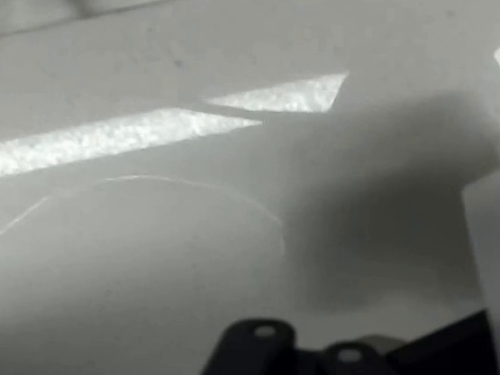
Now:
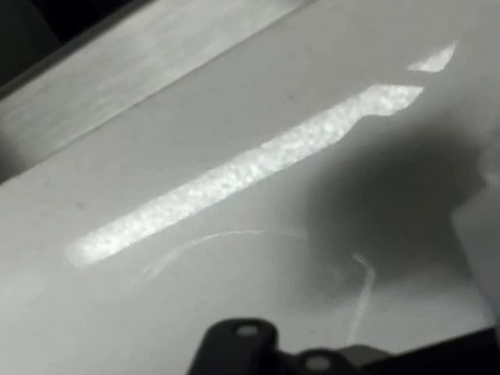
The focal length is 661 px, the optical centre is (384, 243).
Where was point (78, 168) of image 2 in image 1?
[194, 23]
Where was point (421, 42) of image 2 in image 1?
out of view
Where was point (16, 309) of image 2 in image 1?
[45, 165]
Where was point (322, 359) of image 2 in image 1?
on the gripper
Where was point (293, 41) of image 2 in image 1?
out of view
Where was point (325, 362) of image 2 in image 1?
on the gripper
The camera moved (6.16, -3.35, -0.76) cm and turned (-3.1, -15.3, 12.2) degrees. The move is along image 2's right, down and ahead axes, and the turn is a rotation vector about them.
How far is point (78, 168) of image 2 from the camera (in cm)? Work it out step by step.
Same point in image 1: (194, 23)
Lens distortion: small
Without the rotation = (194, 23) rotated by (3.1, 15.3, -12.2) degrees = (328, 20)
Disparity in x = 328 - 78 = 250 px
Pixels from centre = 328 - 384 = -56 px
Depth = (focal length · move right - pixels from centre · move ahead) / disparity = (661 · 6.16 - (-56) · (-0.76)) / 250 = (4071.76 - 42.56) / 250 = 4029.2 / 250 = 16.1 cm
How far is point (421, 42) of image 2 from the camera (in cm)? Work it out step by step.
Same point in image 1: out of view, so can't triangulate
Estimated depth ≈ 13.7 cm
